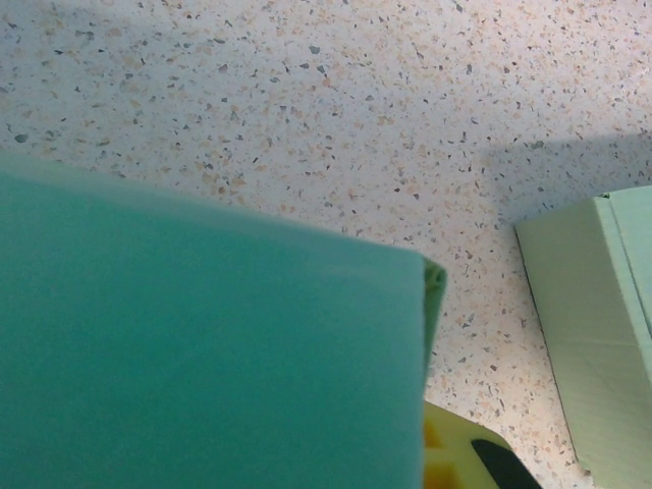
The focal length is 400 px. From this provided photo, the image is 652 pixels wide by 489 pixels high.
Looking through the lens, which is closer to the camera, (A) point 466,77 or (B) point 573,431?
(B) point 573,431

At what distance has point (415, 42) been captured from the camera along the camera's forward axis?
176 mm

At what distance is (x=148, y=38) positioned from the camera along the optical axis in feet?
0.48

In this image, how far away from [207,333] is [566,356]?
0.476 ft

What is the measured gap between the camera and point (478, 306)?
158mm

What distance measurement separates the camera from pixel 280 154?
0.15m

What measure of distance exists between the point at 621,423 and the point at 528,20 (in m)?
0.18

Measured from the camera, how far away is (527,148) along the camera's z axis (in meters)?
0.18

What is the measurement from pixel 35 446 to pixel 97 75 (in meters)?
0.13

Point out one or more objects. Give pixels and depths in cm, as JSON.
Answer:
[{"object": "paper box", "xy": [204, 346], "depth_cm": 6.2}]

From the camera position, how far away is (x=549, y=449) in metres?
0.15

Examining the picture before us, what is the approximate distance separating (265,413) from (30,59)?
0.15 m

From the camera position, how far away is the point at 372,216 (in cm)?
15.4

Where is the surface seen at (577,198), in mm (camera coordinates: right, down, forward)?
(115, -23, 182)

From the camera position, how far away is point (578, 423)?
0.15 meters

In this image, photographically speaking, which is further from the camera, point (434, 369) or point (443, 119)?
point (443, 119)

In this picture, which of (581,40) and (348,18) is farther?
(581,40)

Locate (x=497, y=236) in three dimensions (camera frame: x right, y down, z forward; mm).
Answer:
(71, -5, 167)
